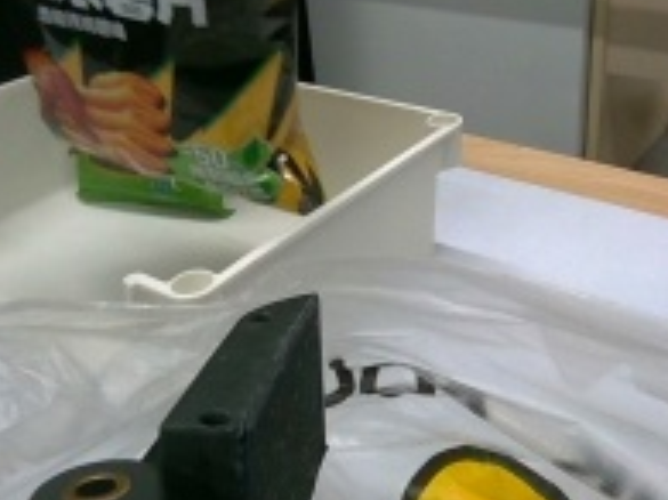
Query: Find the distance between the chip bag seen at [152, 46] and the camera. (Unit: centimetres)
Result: 33.4 cm.
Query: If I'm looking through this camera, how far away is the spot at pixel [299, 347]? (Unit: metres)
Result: The spot at pixel [299, 347] sits about 0.093 m away.
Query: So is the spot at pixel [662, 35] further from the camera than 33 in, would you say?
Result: yep
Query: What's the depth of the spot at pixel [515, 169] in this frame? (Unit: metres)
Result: About 0.542 m.
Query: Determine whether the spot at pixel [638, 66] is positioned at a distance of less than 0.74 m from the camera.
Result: nope
